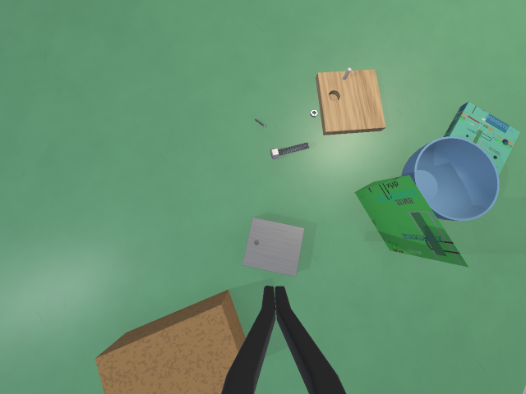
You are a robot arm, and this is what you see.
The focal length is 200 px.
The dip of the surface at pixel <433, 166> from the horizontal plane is 41 degrees.
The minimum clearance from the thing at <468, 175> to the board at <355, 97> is 5.7 centimeters.
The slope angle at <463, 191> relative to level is 57 degrees.
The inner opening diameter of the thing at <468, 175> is 10.5 centimeters.
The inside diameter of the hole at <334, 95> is 1.9 centimeters.
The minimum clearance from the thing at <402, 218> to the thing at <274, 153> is 9.7 centimeters.
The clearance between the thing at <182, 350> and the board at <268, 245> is 4.2 centimeters.
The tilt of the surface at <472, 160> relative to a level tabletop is 80 degrees.
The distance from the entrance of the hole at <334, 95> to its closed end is 0.9 centimeters.
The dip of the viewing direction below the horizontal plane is 82 degrees.
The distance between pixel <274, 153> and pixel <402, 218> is 18.4 centimeters.
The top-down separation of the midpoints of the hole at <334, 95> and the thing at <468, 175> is 19.4 centimeters.
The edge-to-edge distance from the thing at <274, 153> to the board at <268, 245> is 9.1 centimeters.
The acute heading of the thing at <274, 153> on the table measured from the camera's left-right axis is 15 degrees.
